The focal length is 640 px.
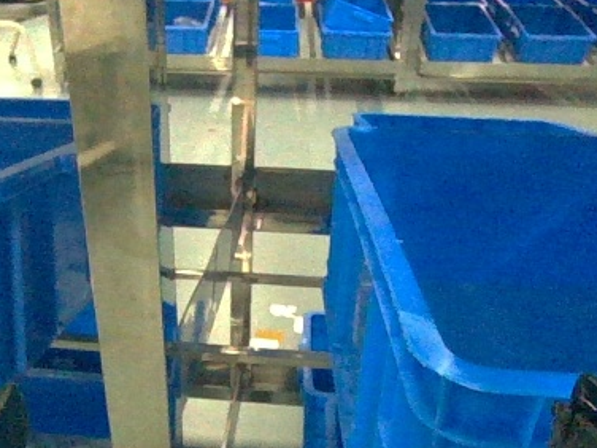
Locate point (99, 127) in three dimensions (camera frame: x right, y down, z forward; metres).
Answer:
(-0.091, -0.044, 0.293)

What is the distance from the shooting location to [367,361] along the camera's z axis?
362 mm

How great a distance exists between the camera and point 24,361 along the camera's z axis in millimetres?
479

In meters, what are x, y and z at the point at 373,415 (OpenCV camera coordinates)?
(0.040, 0.102, 0.344)

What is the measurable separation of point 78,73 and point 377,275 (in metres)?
0.178

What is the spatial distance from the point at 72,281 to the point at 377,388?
338 mm

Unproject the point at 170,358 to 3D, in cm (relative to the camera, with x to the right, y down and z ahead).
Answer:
(-7.4, 7.8, 36.5)

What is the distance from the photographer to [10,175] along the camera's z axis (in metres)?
0.428

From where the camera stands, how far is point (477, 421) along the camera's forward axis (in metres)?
0.239

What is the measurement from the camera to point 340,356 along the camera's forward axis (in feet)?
1.661

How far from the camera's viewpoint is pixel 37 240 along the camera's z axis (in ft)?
1.599

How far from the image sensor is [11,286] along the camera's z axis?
459mm

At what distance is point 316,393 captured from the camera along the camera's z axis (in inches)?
38.04

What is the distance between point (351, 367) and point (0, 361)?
255 mm

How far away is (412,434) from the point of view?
0.892 ft
